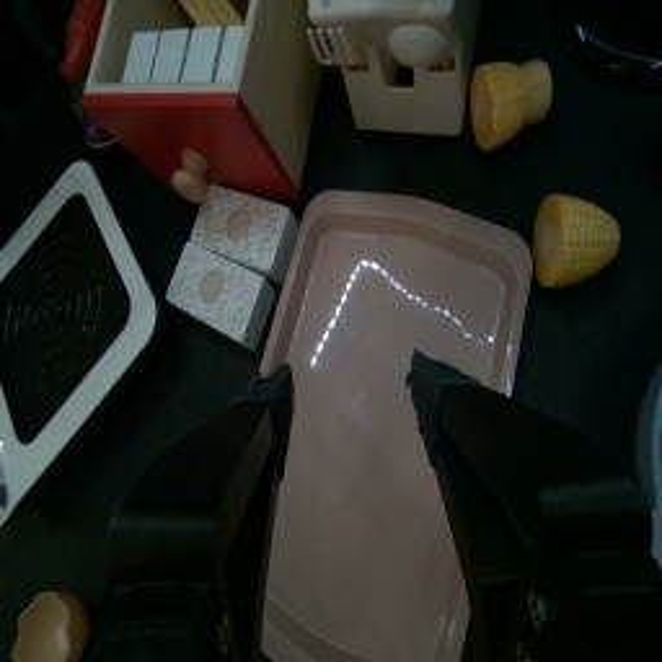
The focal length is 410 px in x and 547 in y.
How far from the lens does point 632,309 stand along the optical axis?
223 mm

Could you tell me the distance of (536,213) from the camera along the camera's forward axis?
24.9cm

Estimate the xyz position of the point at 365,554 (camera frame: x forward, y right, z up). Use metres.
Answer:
(0.240, 0.019, -0.100)

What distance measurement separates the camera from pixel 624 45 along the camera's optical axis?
0.243 m

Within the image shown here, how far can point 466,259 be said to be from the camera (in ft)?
0.842

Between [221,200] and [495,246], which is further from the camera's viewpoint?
[221,200]

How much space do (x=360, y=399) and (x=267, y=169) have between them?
0.130 meters

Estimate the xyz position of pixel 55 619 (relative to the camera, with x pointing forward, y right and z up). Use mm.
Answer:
(270, -187, -146)

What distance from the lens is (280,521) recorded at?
0.259 m

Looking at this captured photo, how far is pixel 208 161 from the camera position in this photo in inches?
11.06

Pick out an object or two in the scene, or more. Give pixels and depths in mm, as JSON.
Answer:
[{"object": "pink tray", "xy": [391, 389], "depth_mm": 255}, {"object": "red box", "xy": [187, 94], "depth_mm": 228}]

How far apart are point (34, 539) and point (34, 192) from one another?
24.1cm

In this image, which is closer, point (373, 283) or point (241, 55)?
point (241, 55)

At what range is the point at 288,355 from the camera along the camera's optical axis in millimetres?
278

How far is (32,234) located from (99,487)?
17.4 cm

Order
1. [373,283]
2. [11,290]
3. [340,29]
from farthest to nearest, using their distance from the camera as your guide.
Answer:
[11,290]
[373,283]
[340,29]

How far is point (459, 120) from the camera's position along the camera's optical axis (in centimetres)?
26.4

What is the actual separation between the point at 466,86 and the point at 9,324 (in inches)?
14.84
